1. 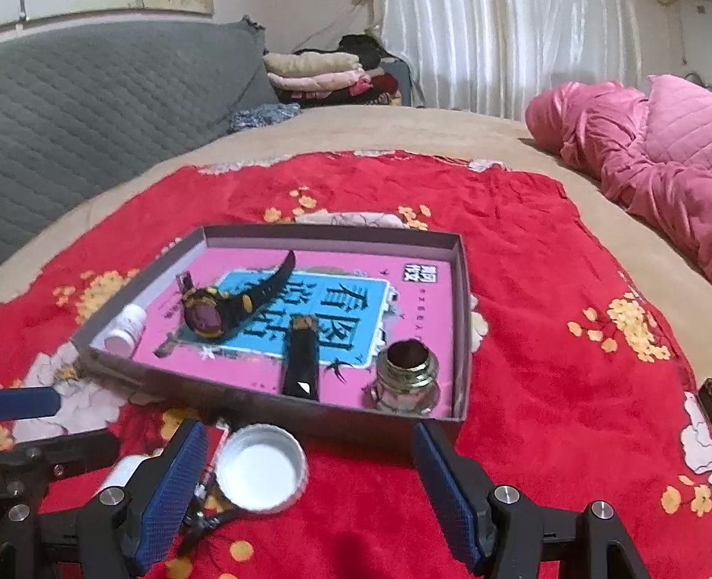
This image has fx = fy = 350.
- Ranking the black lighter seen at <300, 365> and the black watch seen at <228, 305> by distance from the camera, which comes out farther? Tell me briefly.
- The black watch.
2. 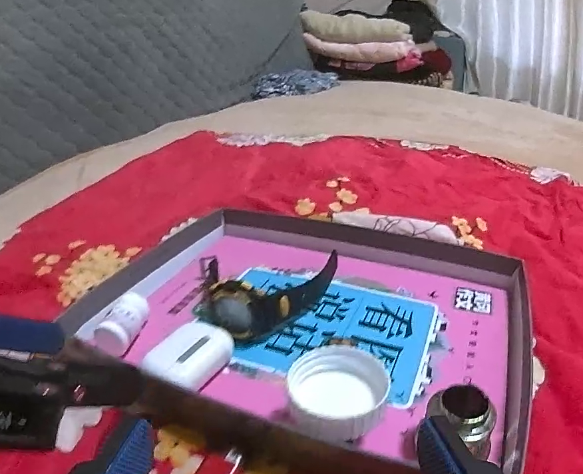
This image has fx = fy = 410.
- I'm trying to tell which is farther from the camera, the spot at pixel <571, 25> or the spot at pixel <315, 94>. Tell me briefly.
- The spot at pixel <571, 25> is deeper.
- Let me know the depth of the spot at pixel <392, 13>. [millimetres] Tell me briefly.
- Depth: 2411 millimeters.
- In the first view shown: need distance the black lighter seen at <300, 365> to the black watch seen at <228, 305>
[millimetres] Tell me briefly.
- About 84 millimeters apart.
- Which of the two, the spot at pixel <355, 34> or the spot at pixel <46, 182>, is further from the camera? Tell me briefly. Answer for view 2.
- The spot at pixel <355, 34> is the more distant one.
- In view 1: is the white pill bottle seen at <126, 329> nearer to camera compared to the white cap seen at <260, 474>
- No.
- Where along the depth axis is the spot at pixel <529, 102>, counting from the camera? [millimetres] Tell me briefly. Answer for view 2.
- Looks like 2333 millimeters.
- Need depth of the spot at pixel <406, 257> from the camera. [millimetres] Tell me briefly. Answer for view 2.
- I'd say 360 millimeters.
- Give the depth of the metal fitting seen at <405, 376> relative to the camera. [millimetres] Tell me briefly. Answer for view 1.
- Looks like 188 millimeters.
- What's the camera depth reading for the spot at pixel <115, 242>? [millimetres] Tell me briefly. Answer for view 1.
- I'd say 446 millimeters.
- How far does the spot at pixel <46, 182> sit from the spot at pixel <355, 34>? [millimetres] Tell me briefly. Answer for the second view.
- Somewhere around 1582 millimeters.
